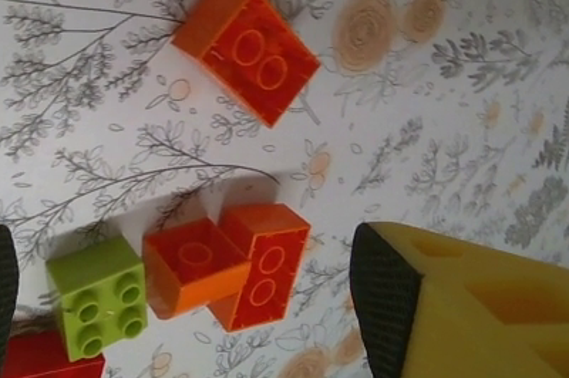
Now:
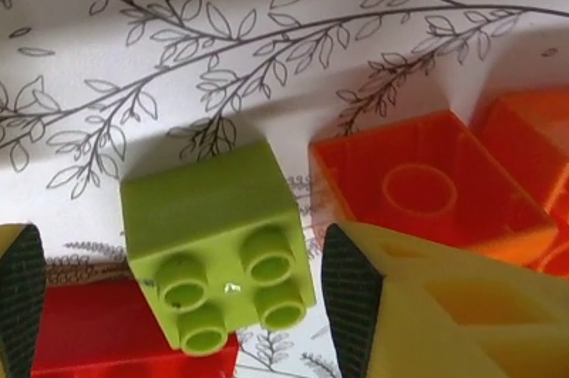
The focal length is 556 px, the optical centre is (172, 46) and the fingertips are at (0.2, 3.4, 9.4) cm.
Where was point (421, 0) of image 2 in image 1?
[194, 162]
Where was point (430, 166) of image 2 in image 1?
[199, 243]
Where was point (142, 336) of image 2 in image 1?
[52, 358]
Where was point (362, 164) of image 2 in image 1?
[168, 243]
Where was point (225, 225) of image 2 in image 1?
[109, 273]
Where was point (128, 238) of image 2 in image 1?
[57, 286]
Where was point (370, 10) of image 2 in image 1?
[172, 166]
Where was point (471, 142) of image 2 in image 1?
[217, 231]
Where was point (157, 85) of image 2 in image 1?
[74, 203]
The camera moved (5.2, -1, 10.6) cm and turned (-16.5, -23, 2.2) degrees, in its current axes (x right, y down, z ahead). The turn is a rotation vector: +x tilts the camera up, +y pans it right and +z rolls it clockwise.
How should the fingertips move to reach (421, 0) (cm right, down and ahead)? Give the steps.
In image 1: (194, 162)
Lens distortion: small, but the point shifts too little to triangulate reliably
Depth by eye ≈ 10.0 cm
Right of the camera = (x - centre x) * depth / focal length = (421 - 172) * 10.0 / 556 = 4.5 cm
Down from the camera = (y - centre y) * depth / focal length = (0 - 46) * 10.0 / 556 = -0.8 cm
Offset = (right, down, depth) - fingertips = (4.5, -0.8, 10.0) - (0.2, 3.4, 9.4) = (4.3, -4.2, 0.6) cm
Between the fingers? no
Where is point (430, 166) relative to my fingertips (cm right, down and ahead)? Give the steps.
In image 1: (199, 243)
Lens distortion: small
With the camera's turn undone = (199, 243) rotated by (16.5, 23, -2.2) degrees = (438, 79)
Disparity in y = 79 - 166 = -87 px
Pixels from centre = 79 - 46 = 33 px
Depth = (focal length * move down - pixels from centre * move ahead) / disparity = (556 * (-1) - 33 * 10.6) / (-87) = (-556 - 349.8) / (-87) = -905.8 / (-87) = 10.4 cm
Right of the camera = (x - centre x) * depth / focal length = (430 - 172) * 10.4 / 556 = 4.8 cm
Down from the camera = (y - centre y) * depth / focal length = (166 - 46) * 10.4 / 556 = 2.2 cm
Offset = (right, down, depth) - fingertips = (4.8, 2.2, 10.4) - (0.2, 3.4, 9.4) = (4.6, -1.2, 1.0) cm
Between the fingers? maybe
